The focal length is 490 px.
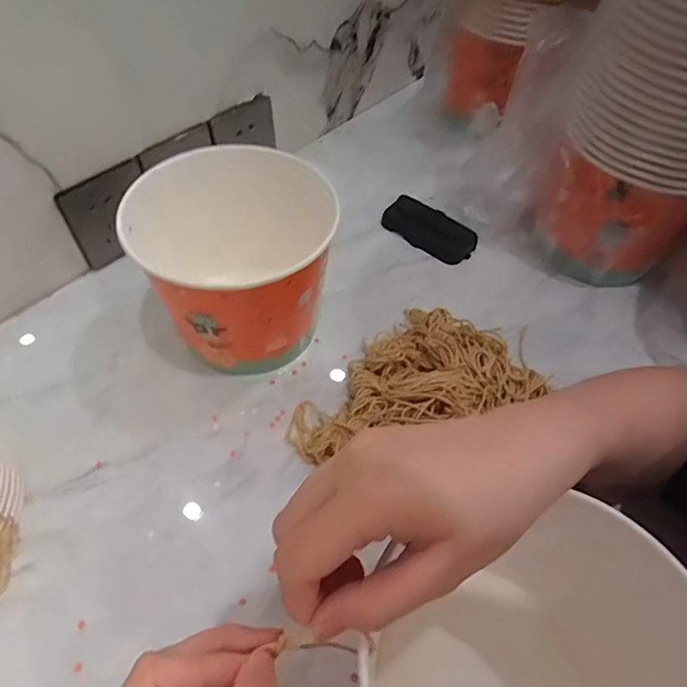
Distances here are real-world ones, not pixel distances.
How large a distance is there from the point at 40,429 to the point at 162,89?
0.33 meters

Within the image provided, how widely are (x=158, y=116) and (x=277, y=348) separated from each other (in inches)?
10.51

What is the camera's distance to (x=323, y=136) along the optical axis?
68.0 cm

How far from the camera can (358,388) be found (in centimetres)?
41.8

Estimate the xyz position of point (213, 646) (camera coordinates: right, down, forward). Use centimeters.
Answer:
(-5.7, 13.3, 21.5)

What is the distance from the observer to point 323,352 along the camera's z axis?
468mm

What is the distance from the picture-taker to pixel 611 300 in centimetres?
50.6

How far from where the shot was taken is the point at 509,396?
1.304ft

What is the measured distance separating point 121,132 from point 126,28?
0.09 metres

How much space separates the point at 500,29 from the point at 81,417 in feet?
2.00

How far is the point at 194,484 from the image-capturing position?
0.39 metres

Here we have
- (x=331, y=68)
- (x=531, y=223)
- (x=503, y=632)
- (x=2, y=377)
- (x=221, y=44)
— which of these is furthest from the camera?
(x=331, y=68)

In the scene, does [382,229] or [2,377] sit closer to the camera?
[2,377]

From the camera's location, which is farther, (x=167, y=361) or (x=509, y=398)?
(x=167, y=361)

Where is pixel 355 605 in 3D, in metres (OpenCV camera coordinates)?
(0.005, 0.109, 0.204)

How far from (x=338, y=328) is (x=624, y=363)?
0.28 meters

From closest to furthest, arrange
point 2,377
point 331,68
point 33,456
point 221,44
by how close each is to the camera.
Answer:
1. point 33,456
2. point 2,377
3. point 221,44
4. point 331,68

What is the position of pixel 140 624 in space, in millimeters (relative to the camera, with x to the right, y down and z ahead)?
(-137, 189, 332)

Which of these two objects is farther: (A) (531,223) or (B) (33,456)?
(A) (531,223)

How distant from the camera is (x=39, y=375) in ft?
1.43

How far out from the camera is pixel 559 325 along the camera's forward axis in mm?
504

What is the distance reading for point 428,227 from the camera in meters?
0.54

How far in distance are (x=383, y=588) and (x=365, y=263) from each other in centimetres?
38.2
